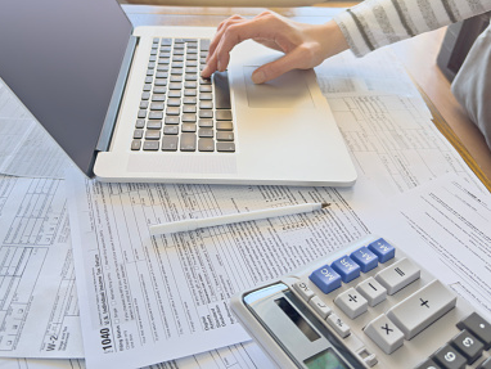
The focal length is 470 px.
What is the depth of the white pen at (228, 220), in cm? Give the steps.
Edge pixels: (148, 231), (328, 203)
True span across the line of sight ≈ 15.3 cm
Apparent span = √((328 - 148)² + (231 - 203)²) = 182 px
Distance from the camera = focal length × true span / apparent span = 470 × 15.3 / 182 = 39.5 cm
